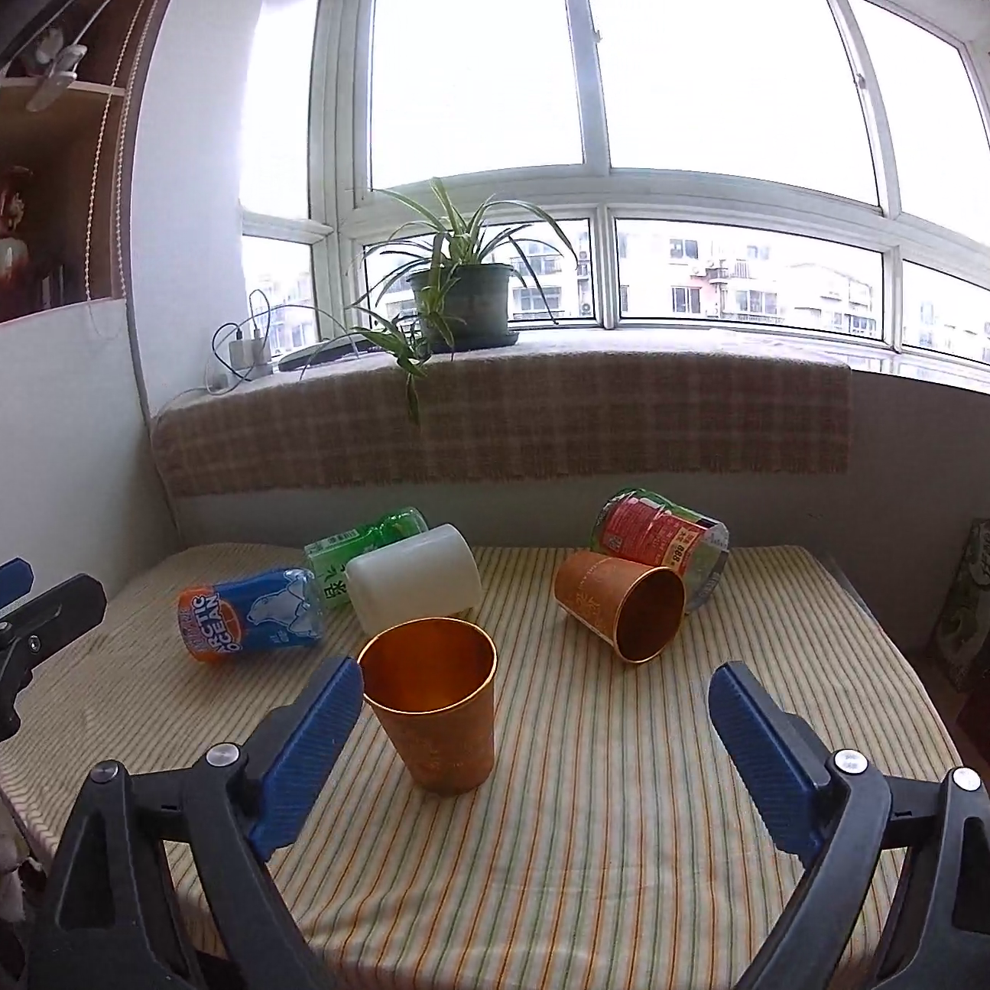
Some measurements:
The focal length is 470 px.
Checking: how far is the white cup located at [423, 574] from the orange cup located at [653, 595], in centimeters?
approximately 17.4 cm
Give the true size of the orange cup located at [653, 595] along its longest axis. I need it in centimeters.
approximately 9.9 cm
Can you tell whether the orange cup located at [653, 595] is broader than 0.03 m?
yes
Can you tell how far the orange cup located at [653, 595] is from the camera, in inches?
approximately 13.6 in
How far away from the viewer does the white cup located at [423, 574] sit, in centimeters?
approximately 35.1 cm
